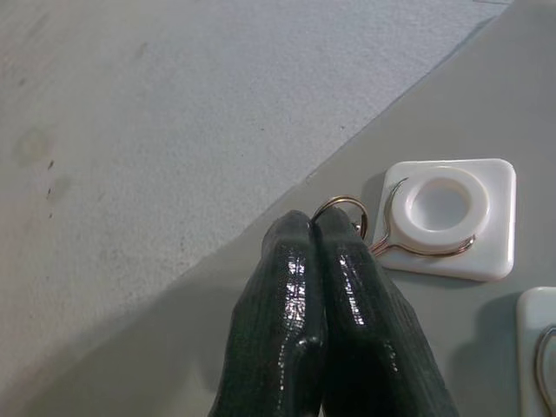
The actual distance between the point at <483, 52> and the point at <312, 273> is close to 12 cm.
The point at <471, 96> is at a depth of 13 cm.
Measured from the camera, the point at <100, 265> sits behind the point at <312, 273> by 12 cm.
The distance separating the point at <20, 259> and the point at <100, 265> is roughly 9 cm.
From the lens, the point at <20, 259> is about 23 cm away.
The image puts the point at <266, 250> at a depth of 8 cm.
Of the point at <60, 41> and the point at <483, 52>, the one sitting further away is the point at <60, 41>.
